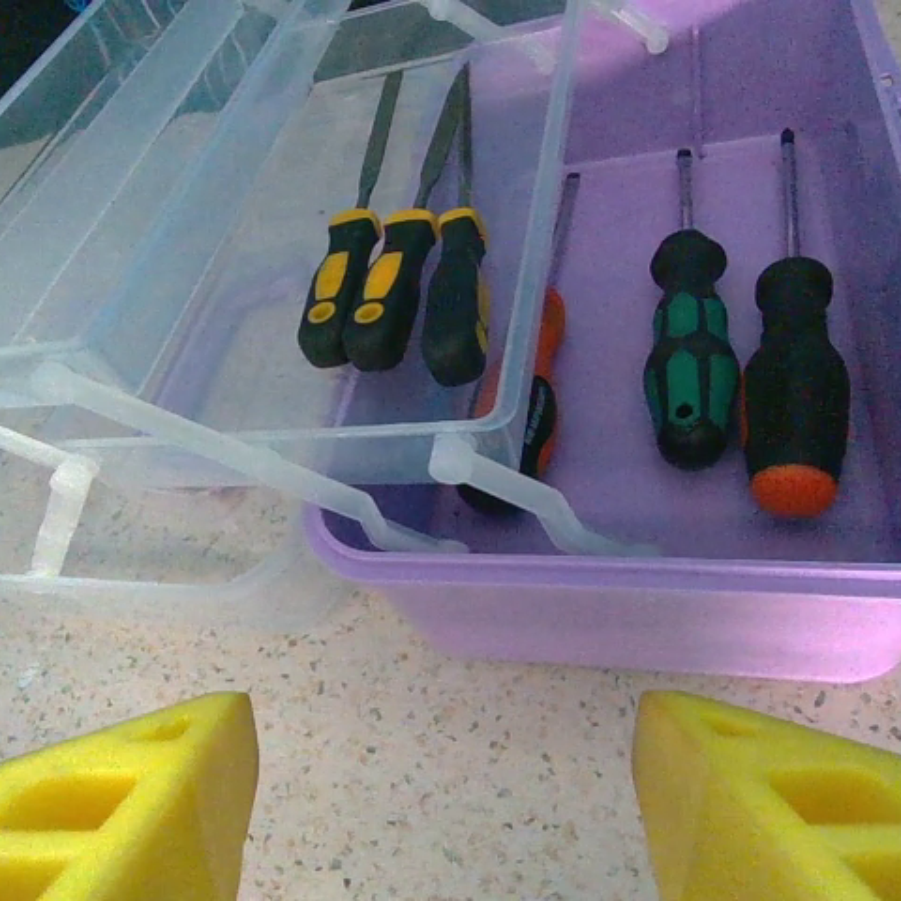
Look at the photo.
Suppose the picture is rotated 270 degrees clockwise. Is the orange-black screwdriver near <794, 380> then in the top or bottom half?
A: top B: bottom
-> A
Suppose both were swapped for identical balls at the same spots. Which ball would appear larger, the tool kit or the green-handled screwdriver near <689, 376>?
A: the green-handled screwdriver B: the tool kit
-> A
Were this image turned on its side counterclockwise, would the tool kit be shown above or below the green-handled screwdriver near <689, 376>?
A: above B: below
-> B
In image coordinates where x increases rightward, what sign, negative or positive, does the horizontal displacement from the green-handled screwdriver near <689, 376> to the tool kit have?
A: positive B: negative
-> B
When rendering a z-buffer whose values increase with distance from the camera, which has the larger value, the green-handled screwdriver near <689, 376> or the tool kit?
A: the green-handled screwdriver B: the tool kit
-> B
After a left-right mirror of this image, would the orange-black screwdriver near <794, 380> sit in the right or left half?
A: right B: left
-> B
